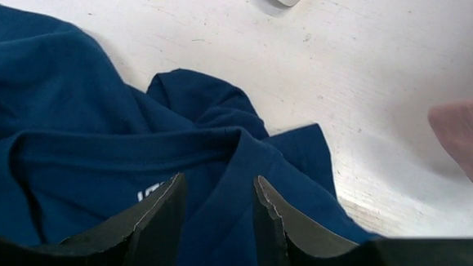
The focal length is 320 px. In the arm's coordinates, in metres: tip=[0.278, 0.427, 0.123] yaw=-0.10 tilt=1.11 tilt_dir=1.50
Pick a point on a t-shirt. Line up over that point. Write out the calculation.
T-shirt: at (72, 145)
Where the gripper would land: (222, 189)
Gap right in the image ≈ -0.093 m
Gap up in the image ≈ 0.027 m
Image right, in the arm's axes = (cos(yaw), sin(yaw)) = (cos(-0.10), sin(-0.10)) = (0.995, -0.100)
Image up, in the arm's axes = (-sin(yaw), cos(yaw)) = (0.100, 0.995)
Move = gap right * image right + gap up * image up = -0.093 * (0.995, -0.100) + 0.027 * (0.100, 0.995) = (-0.090, 0.036) m
New position = tip + move = (0.278, 0.427) + (-0.090, 0.036) = (0.188, 0.463) m
Distance to move = sqrt((-0.090)^2 + 0.036^2) = 0.097 m
Lined up before the move (within 0.02 m)? 0.097 >= 0.02, so no
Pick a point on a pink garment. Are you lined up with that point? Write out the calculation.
Pink garment: at (461, 123)
Where the gripper would land: (222, 189)
Gap right in the image ≈ 0.126 m
Gap up in the image ≈ 0.034 m
Image right, in the arm's axes = (cos(yaw), sin(yaw)) = (cos(-0.10), sin(-0.10)) = (0.995, -0.100)
Image up, in the arm's axes = (-sin(yaw), cos(yaw)) = (0.100, 0.995)
Move = gap right * image right + gap up * image up = 0.126 * (0.995, -0.100) + 0.034 * (0.100, 0.995) = (0.129, 0.021) m
New position = tip + move = (0.278, 0.427) + (0.129, 0.021) = (0.407, 0.448) m
Distance to move = sqrt(0.129^2 + 0.021^2) = 0.131 m
Lined up (within 0.02 m)? 0.131 >= 0.02, so no
